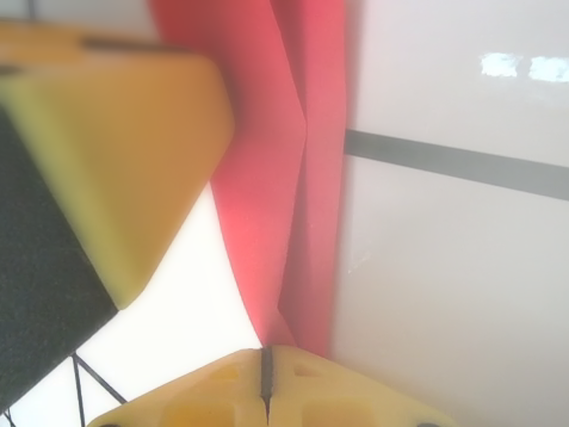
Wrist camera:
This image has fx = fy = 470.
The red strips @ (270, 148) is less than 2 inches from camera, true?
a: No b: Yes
a: No
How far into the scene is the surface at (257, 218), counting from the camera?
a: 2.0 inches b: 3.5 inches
b: 3.5 inches
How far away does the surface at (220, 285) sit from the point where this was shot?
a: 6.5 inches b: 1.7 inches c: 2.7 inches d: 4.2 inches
d: 4.2 inches
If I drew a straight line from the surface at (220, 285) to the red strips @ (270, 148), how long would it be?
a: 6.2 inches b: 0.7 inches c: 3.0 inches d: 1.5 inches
d: 1.5 inches
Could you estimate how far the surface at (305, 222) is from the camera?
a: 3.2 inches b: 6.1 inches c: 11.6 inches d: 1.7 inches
a: 3.2 inches
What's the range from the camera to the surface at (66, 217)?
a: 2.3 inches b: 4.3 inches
a: 2.3 inches
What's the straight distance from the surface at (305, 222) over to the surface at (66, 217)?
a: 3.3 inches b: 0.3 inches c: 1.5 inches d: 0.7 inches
c: 1.5 inches
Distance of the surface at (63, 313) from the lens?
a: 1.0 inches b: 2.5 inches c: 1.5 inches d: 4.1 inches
b: 2.5 inches
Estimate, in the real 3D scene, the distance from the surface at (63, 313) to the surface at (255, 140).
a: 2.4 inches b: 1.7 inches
b: 1.7 inches
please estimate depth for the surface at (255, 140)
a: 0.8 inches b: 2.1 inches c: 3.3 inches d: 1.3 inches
c: 3.3 inches
